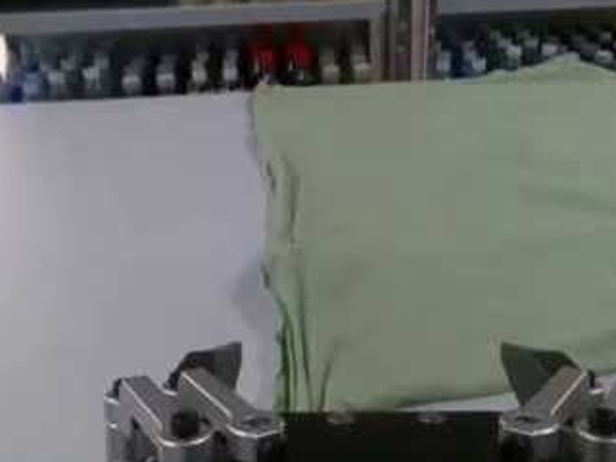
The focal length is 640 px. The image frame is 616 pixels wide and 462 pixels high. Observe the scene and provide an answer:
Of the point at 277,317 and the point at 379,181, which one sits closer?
the point at 277,317

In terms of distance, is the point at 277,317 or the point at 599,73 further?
the point at 599,73

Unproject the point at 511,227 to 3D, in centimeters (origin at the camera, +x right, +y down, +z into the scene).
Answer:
(13.8, -0.3, 42.2)

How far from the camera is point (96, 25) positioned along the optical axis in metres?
1.271

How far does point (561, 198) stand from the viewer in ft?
1.487

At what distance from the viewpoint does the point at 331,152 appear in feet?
1.746

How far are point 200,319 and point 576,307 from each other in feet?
0.686

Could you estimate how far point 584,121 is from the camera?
0.566 metres

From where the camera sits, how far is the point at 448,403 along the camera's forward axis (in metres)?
0.298

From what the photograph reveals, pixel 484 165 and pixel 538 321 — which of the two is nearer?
pixel 538 321

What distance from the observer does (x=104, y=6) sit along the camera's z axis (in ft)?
4.109

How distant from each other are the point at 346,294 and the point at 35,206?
0.850 feet

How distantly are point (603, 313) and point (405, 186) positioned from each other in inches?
7.18

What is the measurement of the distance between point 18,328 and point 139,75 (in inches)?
43.49

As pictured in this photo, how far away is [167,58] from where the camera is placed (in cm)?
143.0

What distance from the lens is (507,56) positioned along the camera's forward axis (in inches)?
54.13

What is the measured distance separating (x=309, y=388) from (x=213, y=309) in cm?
9.5

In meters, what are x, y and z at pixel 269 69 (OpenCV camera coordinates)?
(-0.081, -0.347, 1.354)

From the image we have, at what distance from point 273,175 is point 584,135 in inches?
10.94

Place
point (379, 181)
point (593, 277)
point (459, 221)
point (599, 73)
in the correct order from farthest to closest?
point (599, 73)
point (379, 181)
point (459, 221)
point (593, 277)

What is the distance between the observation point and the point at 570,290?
0.357 metres

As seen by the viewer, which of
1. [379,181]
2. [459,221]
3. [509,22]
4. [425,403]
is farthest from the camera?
[509,22]

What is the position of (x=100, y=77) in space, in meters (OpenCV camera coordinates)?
(-0.435, -0.324, 1.337)
